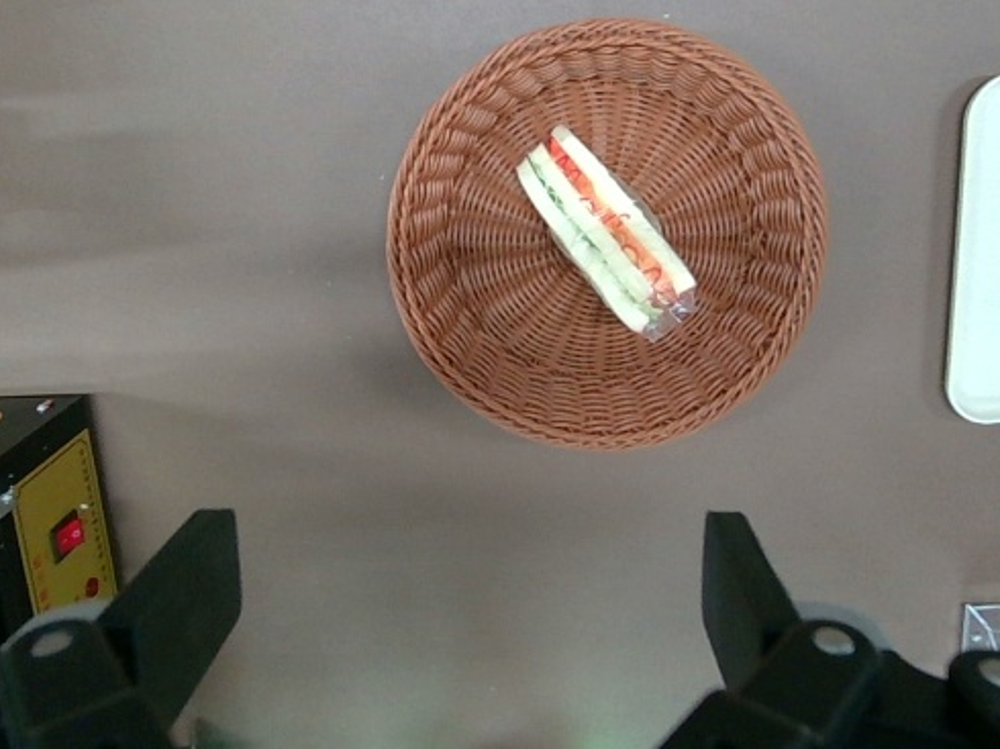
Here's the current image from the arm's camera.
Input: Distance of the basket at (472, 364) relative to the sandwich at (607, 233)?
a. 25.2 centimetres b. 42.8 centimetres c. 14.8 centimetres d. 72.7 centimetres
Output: c.
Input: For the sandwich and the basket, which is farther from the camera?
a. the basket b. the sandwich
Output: a.
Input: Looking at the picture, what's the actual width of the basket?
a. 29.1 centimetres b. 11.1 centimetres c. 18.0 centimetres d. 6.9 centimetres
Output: a.
